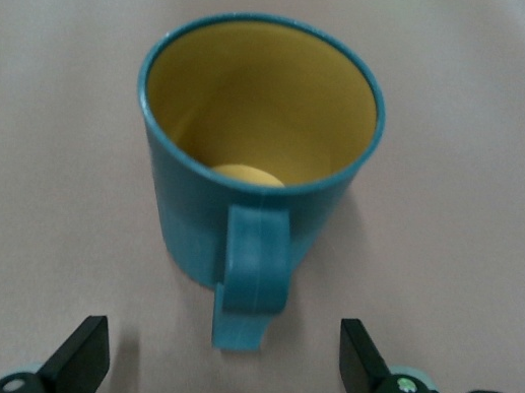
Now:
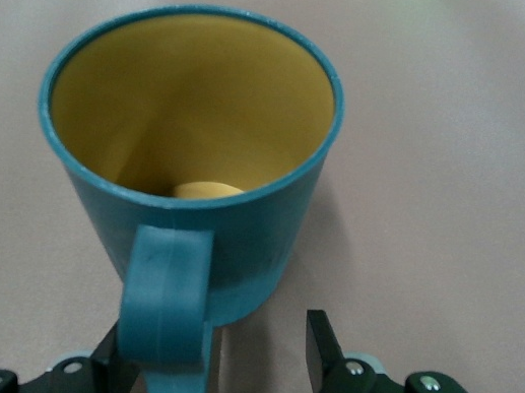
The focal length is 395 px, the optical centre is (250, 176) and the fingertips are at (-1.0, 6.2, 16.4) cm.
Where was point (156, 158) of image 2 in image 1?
[197, 141]
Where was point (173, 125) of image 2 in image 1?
[215, 113]
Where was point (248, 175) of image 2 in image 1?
[277, 160]
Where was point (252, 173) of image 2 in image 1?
[281, 159]
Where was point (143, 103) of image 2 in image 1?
[197, 93]
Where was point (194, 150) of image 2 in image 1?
[228, 135]
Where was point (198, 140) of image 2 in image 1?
[233, 127]
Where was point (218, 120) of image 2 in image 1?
[255, 110]
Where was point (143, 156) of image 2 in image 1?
[189, 139]
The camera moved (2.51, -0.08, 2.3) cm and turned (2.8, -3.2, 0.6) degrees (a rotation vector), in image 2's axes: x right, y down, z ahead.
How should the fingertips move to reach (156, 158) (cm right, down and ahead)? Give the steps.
Match in image 1: (197, 141)
Lens distortion: small
With the camera's turn undone = (197, 141) rotated by (-2.8, 3.2, -0.6) degrees = (219, 161)
Disparity in x = 219 − 156 = 63 px
Pixels from centre = 219 − 250 = -31 px
Depth = (focal length × move right − pixels from centre × move ahead) / disparity = (395 × 2.51 − (-31) × 2.3) / 63 = (991.45 − (-71.3)) / 63 = 1062.75 / 63 = 16.9 cm
Right of the camera = (x − centre x) × depth / focal length = (156 − 250) × 16.9 / 395 = -4.0 cm
Down from the camera = (y − centre y) × depth / focal length = (158 − 176) × 16.9 / 395 = -0.8 cm
From the fingertips = (right, down, depth) − fingertips = (-4.0, -0.8, 16.9) − (-1.0, 6.2, 16.4) = (-3.0, -7.0, 0.5) cm
Would the fingertips close on that exact spot? no
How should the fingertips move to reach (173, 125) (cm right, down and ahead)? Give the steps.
Match in image 1: (215, 113)
Lens distortion: small
With the camera's turn undone = (215, 113) rotated by (-2.8, 3.2, -0.6) degrees = (237, 133)
Disparity in x = 237 − 173 = 64 px
Pixels from centre = 237 − 250 = -13 px
Depth = (focal length × move right − pixels from centre × move ahead) / disparity = (395 × 2.51 − (-13) × 2.3) / 64 = (991.45 − (-29.9)) / 64 = 1021.35 / 64 = 16.0 cm
Right of the camera = (x − centre x) × depth / focal length = (173 − 250) × 16.0 / 395 = -3.1 cm
Down from the camera = (y − centre y) × depth / focal length = (125 − 176) × 16.0 / 395 = -2.1 cm
From the fingertips = (right, down, depth) − fingertips = (-3.1, -2.1, 16.0) − (-1.0, 6.2, 16.4) = (-2.1, -8.3, -0.4) cm
Would the fingertips close on that exact spot? no
